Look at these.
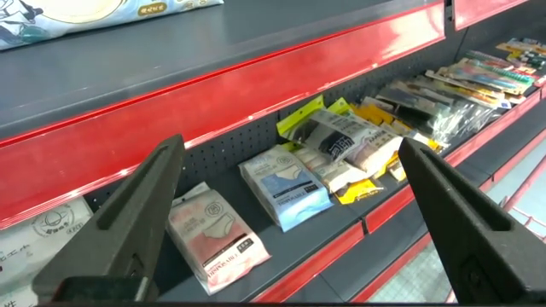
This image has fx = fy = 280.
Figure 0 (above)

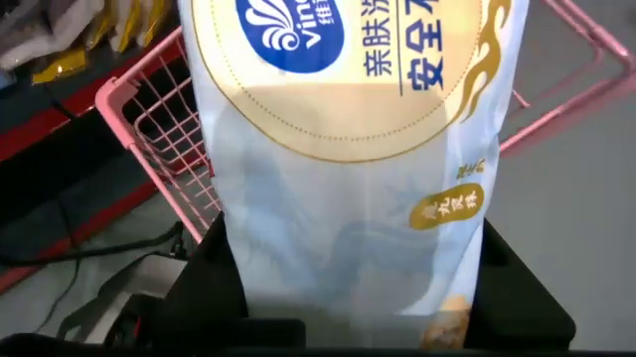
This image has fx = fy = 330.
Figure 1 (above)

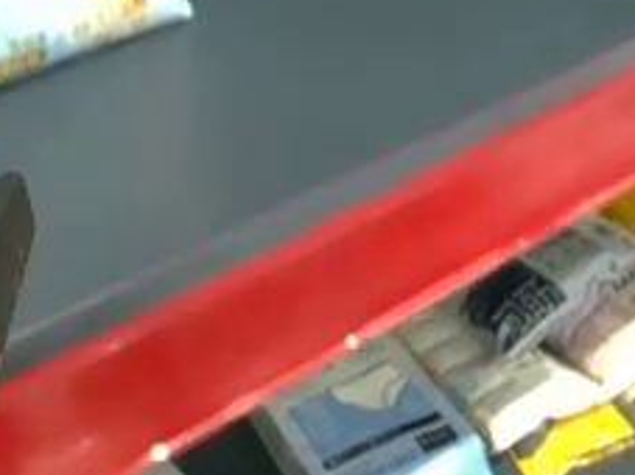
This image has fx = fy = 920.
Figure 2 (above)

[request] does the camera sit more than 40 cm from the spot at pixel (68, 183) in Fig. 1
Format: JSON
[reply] {"estimate": true}
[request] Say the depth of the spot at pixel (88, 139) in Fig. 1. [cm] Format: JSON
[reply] {"estimate_cm": 82}
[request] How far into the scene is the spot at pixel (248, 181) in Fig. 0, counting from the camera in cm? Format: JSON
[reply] {"estimate_cm": 62}
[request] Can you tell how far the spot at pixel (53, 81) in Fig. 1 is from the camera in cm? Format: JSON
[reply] {"estimate_cm": 62}
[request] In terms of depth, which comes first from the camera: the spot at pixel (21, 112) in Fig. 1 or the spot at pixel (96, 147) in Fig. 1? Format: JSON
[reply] {"estimate": "spot at pixel (21, 112) in Fig. 1"}
